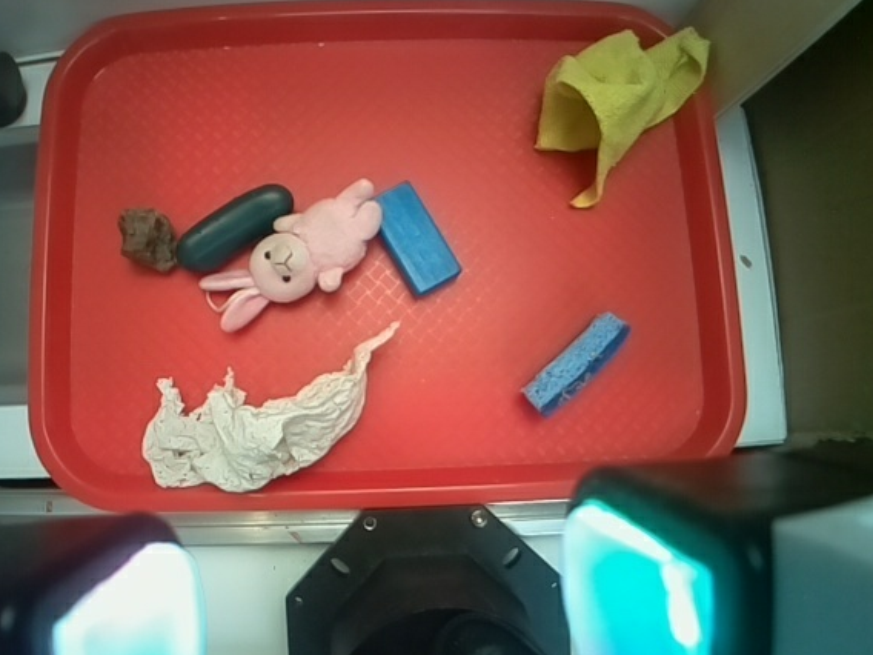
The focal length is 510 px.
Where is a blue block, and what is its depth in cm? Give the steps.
Location: (420, 237)
Endpoints: (385, 193), (441, 287)
Apparent size = sqrt((441 - 385)**2 + (287 - 193)**2) = 109 px
Actual size ~ 6.4 cm
Distance = focal length * actual size / apparent size = 510 * 6.4 / 109 = 29.9 cm
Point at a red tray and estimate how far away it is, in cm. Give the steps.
Location: (380, 80)
Endpoints: (32, 261), (729, 246)
Apparent size = sqrt((729 - 32)**2 + (261 - 246)**2) = 697 px
Actual size ~ 40.9 cm
Distance = focal length * actual size / apparent size = 510 * 40.9 / 697 = 29.9 cm
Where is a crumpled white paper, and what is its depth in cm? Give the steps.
Location: (257, 426)
Endpoints: (141, 450), (364, 397)
Apparent size = sqrt((364 - 141)**2 + (450 - 397)**2) = 229 px
Actual size ~ 13.0 cm
Distance = focal length * actual size / apparent size = 510 * 13.0 / 229 = 29.0 cm
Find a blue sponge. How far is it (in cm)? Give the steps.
Location: (577, 362)
Endpoints: (533, 407), (620, 320)
Apparent size = sqrt((620 - 533)**2 + (407 - 320)**2) = 123 px
Actual size ~ 6.9 cm
Distance = focal length * actual size / apparent size = 510 * 6.9 / 123 = 28.6 cm
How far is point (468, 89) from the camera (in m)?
0.31
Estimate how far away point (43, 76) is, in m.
0.30
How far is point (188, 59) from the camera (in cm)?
30.7
